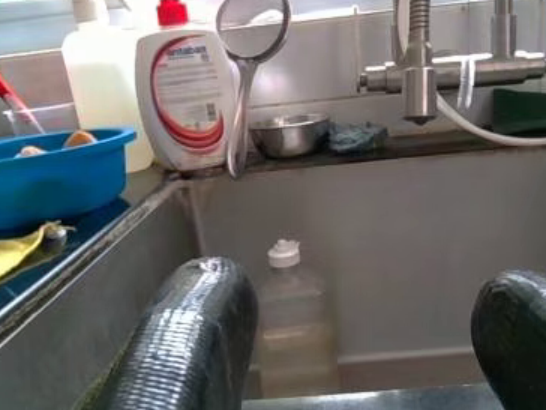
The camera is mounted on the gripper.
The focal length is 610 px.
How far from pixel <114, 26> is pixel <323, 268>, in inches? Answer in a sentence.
Measured in 3D, the distance from pixel <323, 268> to pixel <114, 26> is 12.0 inches.
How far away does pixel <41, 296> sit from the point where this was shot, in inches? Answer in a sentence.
The depth of pixel <41, 296> is 12.9 inches.
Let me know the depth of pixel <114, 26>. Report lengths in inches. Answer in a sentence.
In camera coordinates, pixel <114, 26> has a depth of 23.8 inches.
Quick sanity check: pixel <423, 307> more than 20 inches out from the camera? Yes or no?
yes
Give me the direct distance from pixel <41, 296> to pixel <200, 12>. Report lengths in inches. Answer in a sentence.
The actual distance between pixel <41, 296> and pixel <200, 12> is close to 14.1 inches.
